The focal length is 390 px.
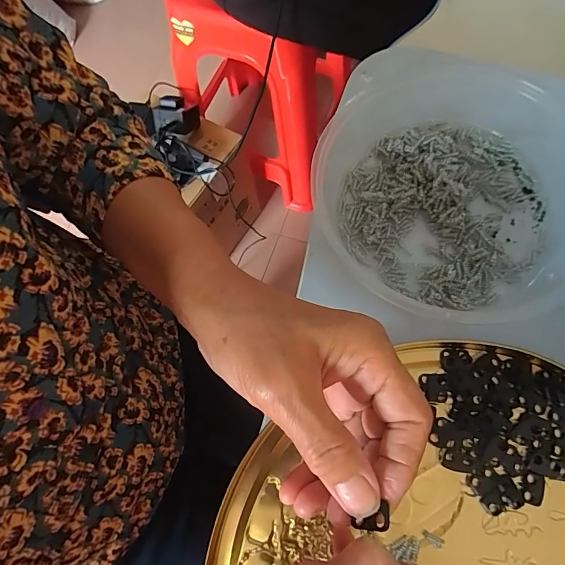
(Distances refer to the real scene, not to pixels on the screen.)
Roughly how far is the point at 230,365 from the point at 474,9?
573 millimetres

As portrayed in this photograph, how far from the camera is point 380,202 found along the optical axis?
29.2 centimetres

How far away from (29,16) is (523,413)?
0.381 metres

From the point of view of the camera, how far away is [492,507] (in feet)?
0.741

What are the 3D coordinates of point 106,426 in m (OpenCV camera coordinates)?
(-0.123, 0.101, 0.269)

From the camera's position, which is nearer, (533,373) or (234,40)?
(533,373)

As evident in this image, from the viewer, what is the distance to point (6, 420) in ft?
0.664

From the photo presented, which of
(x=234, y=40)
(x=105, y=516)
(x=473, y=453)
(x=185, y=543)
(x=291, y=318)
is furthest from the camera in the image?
(x=234, y=40)

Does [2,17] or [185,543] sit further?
[185,543]

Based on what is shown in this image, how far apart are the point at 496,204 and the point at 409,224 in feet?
0.220

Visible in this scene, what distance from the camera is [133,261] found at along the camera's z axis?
0.257 m

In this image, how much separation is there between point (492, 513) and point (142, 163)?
31.2 centimetres

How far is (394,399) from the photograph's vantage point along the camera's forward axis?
166 millimetres

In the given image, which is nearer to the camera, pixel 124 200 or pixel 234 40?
pixel 124 200

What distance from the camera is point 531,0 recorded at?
494mm

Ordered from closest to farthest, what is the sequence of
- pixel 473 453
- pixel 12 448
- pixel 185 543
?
pixel 12 448 → pixel 473 453 → pixel 185 543

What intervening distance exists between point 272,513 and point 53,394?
14.9 cm

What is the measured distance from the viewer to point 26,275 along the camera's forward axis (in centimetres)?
19.0

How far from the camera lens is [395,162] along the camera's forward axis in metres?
0.303

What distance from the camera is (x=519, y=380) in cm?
25.0

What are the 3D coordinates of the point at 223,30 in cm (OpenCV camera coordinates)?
(-11.1, -48.1, 78.6)

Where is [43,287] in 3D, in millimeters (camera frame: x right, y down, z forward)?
(-123, 3, 202)

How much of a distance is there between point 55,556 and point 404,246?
32.5 centimetres
